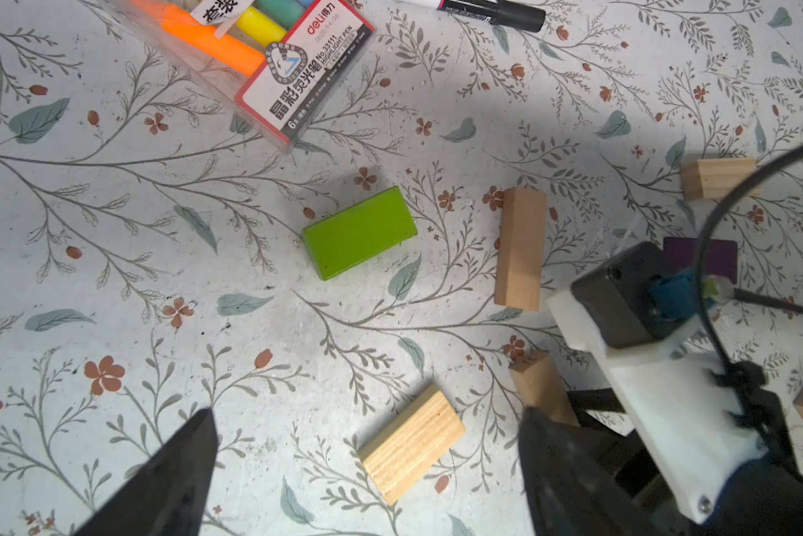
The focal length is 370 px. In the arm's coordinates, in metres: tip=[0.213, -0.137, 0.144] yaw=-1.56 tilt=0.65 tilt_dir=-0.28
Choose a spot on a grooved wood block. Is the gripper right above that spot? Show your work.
Grooved wood block: pixel (412, 444)
Spot straight below the gripper: (315, 344)
Error right in the image ≈ 0.056 m
Error up in the image ≈ -0.054 m
Image right, in the arm's axes = (cos(yaw), sin(yaw)) = (cos(-1.56), sin(-1.56)) = (0.011, -1.000)
Image up, in the arm's axes = (-sin(yaw), cos(yaw)) = (1.000, 0.011)
Move = error right × image right + error up × image up = 0.056 × (0.011, -1.000) + (-0.054) × (1.000, 0.011) = (-0.053, -0.057) m
Target = tip + move = (0.213, -0.137) + (-0.053, -0.057) = (0.160, -0.194) m
Length of the move = √((-0.053)² + (-0.057)²) = 0.078 m
Lined up (within 0.02 m)? 0.078 ≥ 0.02, so no
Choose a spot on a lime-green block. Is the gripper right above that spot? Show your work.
Lime-green block: pixel (359, 232)
Spot straight below the gripper: (315, 344)
Error right in the image ≈ 0.022 m
Error up in the image ≈ 0.061 m
Image right, in the arm's axes = (cos(yaw), sin(yaw)) = (cos(-1.56), sin(-1.56)) = (0.011, -1.000)
Image up, in the arm's axes = (-sin(yaw), cos(yaw)) = (1.000, 0.011)
Move = error right × image right + error up × image up = 0.022 × (0.011, -1.000) + 0.061 × (1.000, 0.011) = (0.061, -0.021) m
Target = tip + move = (0.213, -0.137) + (0.061, -0.021) = (0.274, -0.158) m
Length of the move = √(0.061² + (-0.021)²) = 0.065 m
Lined up (within 0.02 m)? 0.065 ≥ 0.02, so no
